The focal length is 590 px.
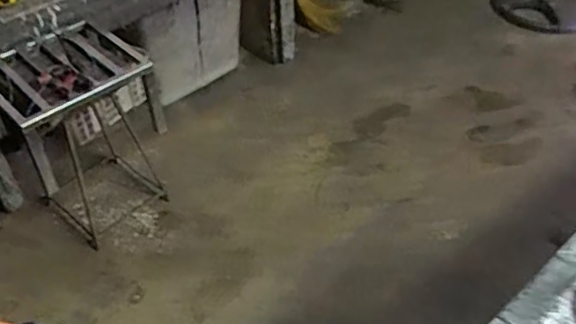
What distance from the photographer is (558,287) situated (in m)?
0.522

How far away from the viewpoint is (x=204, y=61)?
212.6cm

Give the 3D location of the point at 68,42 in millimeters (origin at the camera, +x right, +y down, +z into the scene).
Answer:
(-557, -302, 1486)

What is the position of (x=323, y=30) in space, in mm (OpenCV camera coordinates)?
(158, -584, 2622)

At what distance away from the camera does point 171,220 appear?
1.789 meters

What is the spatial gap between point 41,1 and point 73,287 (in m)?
0.767

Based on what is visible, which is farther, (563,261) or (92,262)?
(92,262)

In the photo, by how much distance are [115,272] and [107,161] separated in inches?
17.18

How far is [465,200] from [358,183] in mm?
350

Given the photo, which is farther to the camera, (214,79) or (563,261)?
(214,79)

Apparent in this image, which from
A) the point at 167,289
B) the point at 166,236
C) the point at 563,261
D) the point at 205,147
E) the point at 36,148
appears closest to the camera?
the point at 563,261

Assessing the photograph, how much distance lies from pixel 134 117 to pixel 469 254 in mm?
1162

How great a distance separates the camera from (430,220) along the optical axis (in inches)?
72.35

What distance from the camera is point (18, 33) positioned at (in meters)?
1.461

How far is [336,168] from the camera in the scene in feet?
6.351

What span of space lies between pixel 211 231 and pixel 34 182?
0.572 m

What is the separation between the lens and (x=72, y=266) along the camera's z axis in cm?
165.2

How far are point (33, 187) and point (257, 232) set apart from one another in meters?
0.697

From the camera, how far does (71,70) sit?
1377mm

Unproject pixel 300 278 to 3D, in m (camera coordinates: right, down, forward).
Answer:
(0.035, 0.321, 1.635)

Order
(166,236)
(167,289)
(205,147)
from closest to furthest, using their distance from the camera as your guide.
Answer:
(167,289)
(166,236)
(205,147)

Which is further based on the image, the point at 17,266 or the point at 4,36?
the point at 17,266

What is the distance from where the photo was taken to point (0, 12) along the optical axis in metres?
1.483
